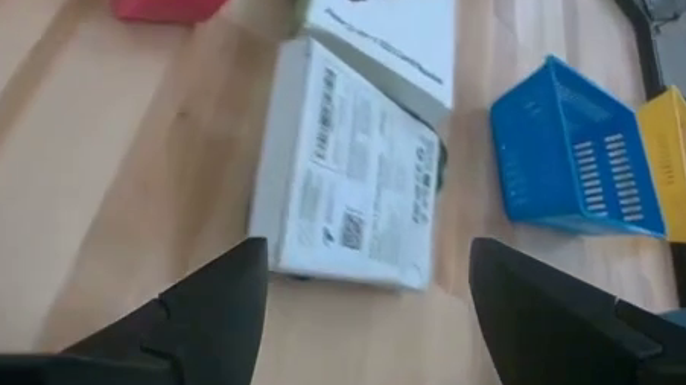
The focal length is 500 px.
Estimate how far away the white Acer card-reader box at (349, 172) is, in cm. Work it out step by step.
Real size ≈ 8.3 cm
Edges: (337, 278), (361, 77)
Size in pixels = √((361 − 337)² + (278 − 77)²) = 202 px
Depth = focal length × real size / size in pixels = 500 × 8.3 / 202 = 20.5 cm
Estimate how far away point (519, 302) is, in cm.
8.5
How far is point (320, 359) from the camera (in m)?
0.215
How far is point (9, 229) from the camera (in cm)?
15.4
